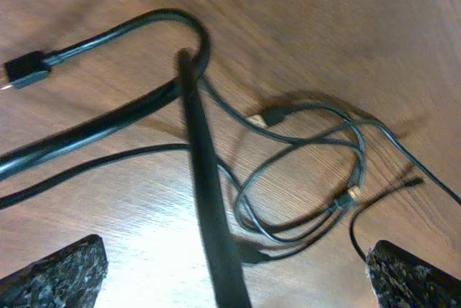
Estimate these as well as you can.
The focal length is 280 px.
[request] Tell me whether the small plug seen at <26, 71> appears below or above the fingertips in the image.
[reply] above
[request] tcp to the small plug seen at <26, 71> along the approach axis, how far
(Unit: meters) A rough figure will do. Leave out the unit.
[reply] 0.09
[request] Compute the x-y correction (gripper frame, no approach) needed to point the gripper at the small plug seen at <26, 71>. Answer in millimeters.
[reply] left: 122, up: 46
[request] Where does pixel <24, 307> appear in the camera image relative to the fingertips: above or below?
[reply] below
